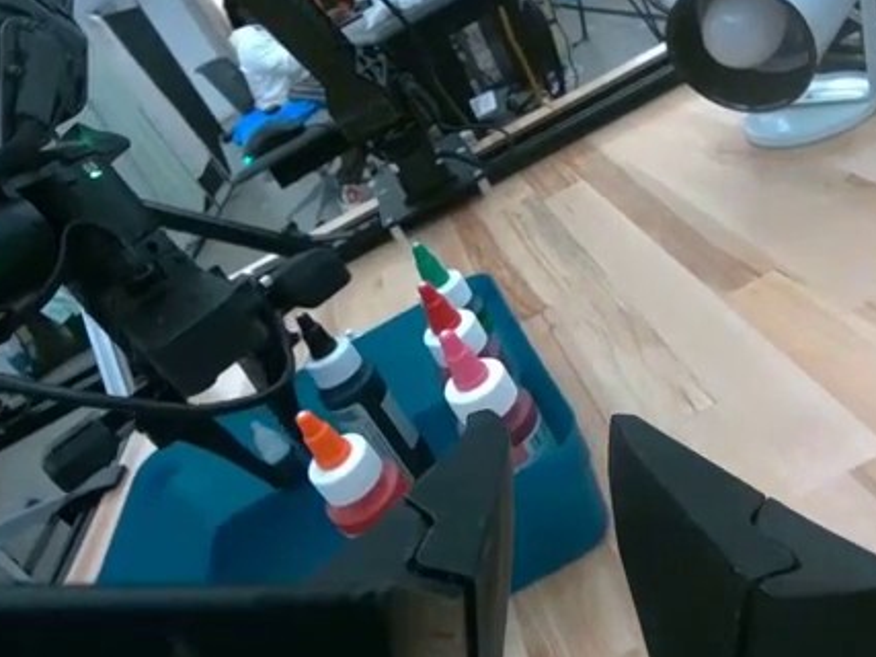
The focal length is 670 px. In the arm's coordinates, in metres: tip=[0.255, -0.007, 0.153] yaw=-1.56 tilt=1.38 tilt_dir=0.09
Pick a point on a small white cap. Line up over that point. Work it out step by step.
Small white cap: pixel (345, 483)
Where the gripper would land: below the picture
Gap right in the picture ≈ -0.109 m
Gap up in the picture ≈ 0.104 m
Picture right, in the arm's axes = (cos(yaw), sin(yaw)) = (cos(-1.56), sin(-1.56)) = (0.011, -1.000)
Picture up, in the arm's axes = (-sin(yaw), cos(yaw)) = (1.000, 0.011)
Move = gap right × picture right + gap up × picture up = -0.109 × (0.011, -1.000) + 0.104 × (1.000, 0.011) = (0.103, 0.110) m
New position = tip + move = (0.255, -0.007) + (0.103, 0.110) = (0.358, 0.103) m
Distance to move = √(0.103² + 0.110²) = 0.151 m
Lined up before the move (within 0.02 m)? 0.151 ≥ 0.02, so no
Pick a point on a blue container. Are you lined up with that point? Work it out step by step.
Blue container: pixel (214, 528)
Where the gripper would land: below the picture
Gap right in the picture ≈ -0.281 m
Gap up in the picture ≈ 0.208 m
Picture right, in the arm's axes = (cos(yaw), sin(yaw)) = (cos(-1.56), sin(-1.56)) = (0.011, -1.000)
Picture up, in the arm's axes = (-sin(yaw), cos(yaw)) = (1.000, 0.011)
Move = gap right × picture right + gap up × picture up = -0.281 × (0.011, -1.000) + 0.208 × (1.000, 0.011) = (0.205, 0.283) m
New position = tip + move = (0.255, -0.007) + (0.205, 0.283) = (0.460, 0.276) m
Distance to move = √(0.205² + 0.283²) = 0.349 m
Lined up (within 0.02 m)? 0.349 ≥ 0.02, so no
